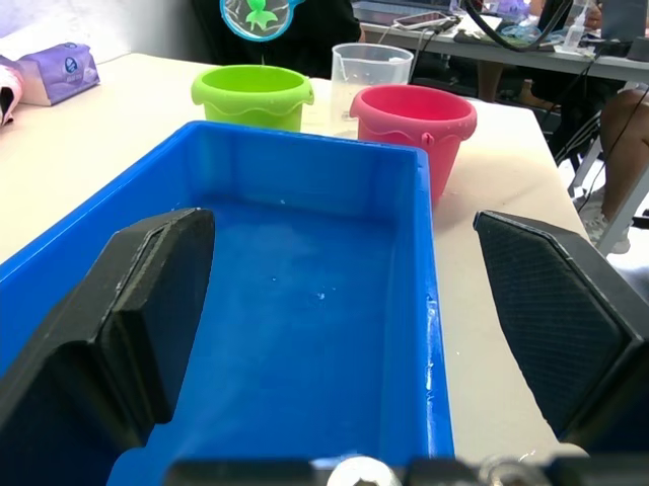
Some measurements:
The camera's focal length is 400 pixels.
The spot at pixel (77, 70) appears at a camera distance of 57 centimetres.
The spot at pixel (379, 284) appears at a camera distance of 26 centimetres.
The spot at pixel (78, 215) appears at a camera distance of 20 centimetres.
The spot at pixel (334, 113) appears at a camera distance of 47 centimetres.
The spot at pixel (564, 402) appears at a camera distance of 6 centimetres.
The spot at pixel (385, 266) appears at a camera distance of 27 centimetres.
